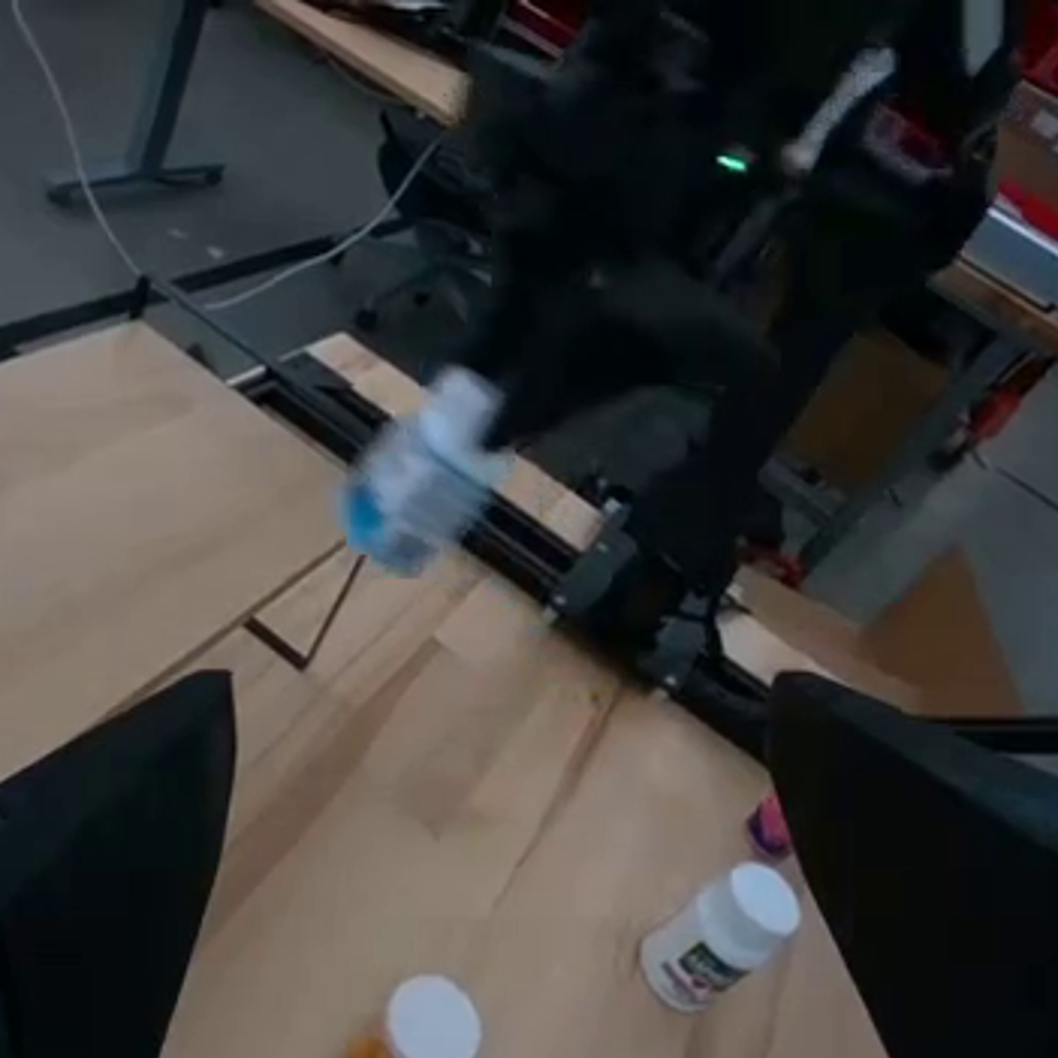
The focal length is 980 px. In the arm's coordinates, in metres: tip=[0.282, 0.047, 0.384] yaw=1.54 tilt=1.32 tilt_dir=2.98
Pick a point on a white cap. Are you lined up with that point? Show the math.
White cap: pixel (429, 1011)
Going straight down, the gripper lands: below the picture
Error right in the picture ~ 0.141 m
Error up in the picture ~ 0.155 m
Picture right, in the arm's axes = (cos(yaw), sin(yaw)) = (cos(1.54), sin(1.54)) = (0.031, 1.000)
Picture up, in the arm's axes = (-sin(yaw), cos(yaw)) = (-1.000, 0.031)
Move = error right * picture right + error up * picture up = 0.141 * (0.031, 1.000) + 0.155 * (-1.000, 0.031) = (-0.151, 0.146) m
Target = tip + move = (0.282, 0.047) + (-0.151, 0.146) = (0.131, 0.193) m
Distance to move = sqrt((-0.151)**2 + 0.146**2) = 0.210 m
Lined up (within 0.02 m)? 0.210 >= 0.02, so no
